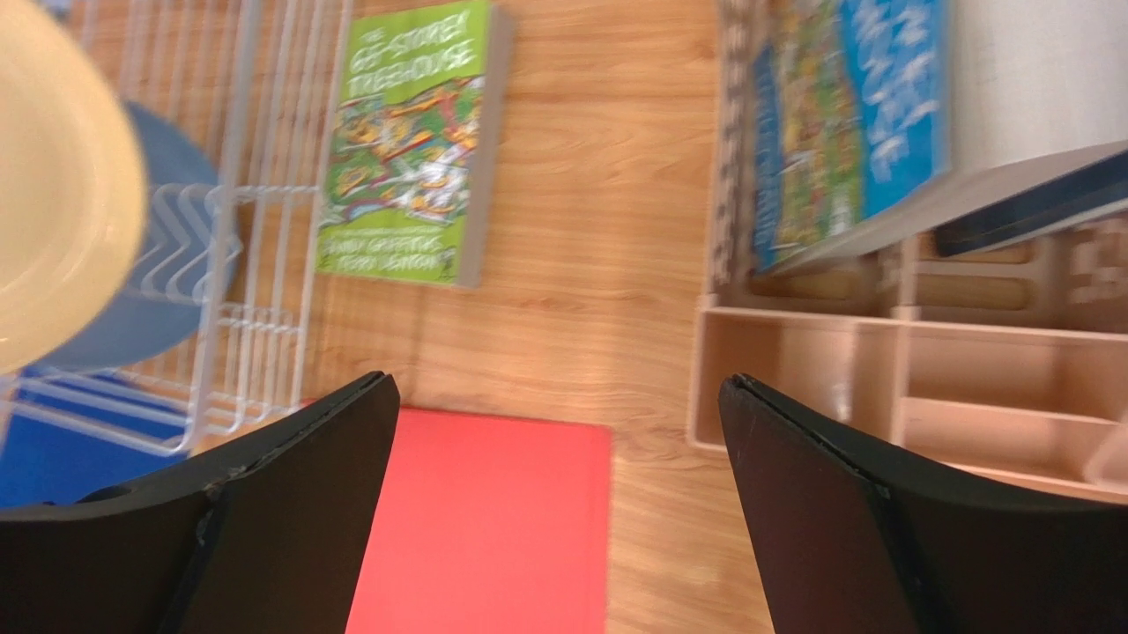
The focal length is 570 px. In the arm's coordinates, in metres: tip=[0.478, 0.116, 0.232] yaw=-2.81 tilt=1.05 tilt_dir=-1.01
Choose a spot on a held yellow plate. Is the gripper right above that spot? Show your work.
Held yellow plate: pixel (52, 197)
Spot straight below the gripper: (685, 382)
Offset right in the picture ≈ -0.253 m
Offset up in the picture ≈ 0.086 m
Picture right, in the arm's axes = (cos(yaw), sin(yaw)) = (cos(-2.81), sin(-2.81)) = (-0.946, -0.326)
Picture up, in the arm's axes = (-sin(yaw), cos(yaw)) = (0.326, -0.946)
Move = offset right · picture right + offset up · picture up = -0.253 · (-0.946, -0.326) + 0.086 · (0.326, -0.946) = (0.267, 0.001) m
Target = tip + move = (0.478, 0.116) + (0.267, 0.001) = (0.745, 0.117) m
Length of the move = √(0.267² + 0.001²) = 0.267 m
Lined up (within 0.02 m)? 0.267 ≥ 0.02, so no
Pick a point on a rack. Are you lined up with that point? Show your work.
Rack: pixel (265, 264)
Spot straight below the gripper: (685, 382)
Offset right in the picture ≈ -0.348 m
Offset up in the picture ≈ 0.102 m
Picture right, in the arm's axes = (cos(yaw), sin(yaw)) = (cos(-2.81), sin(-2.81)) = (-0.946, -0.326)
Picture up, in the arm's axes = (-sin(yaw), cos(yaw)) = (0.326, -0.946)
Move = offset right · picture right + offset up · picture up = -0.348 · (-0.946, -0.326) + 0.102 · (0.326, -0.946) = (0.362, 0.017) m
Target = tip + move = (0.478, 0.116) + (0.362, 0.017) = (0.840, 0.133) m
Length of the move = √(0.362² + 0.017²) = 0.362 m
Lined up (within 0.02 m)? 0.362 ≥ 0.02, so no
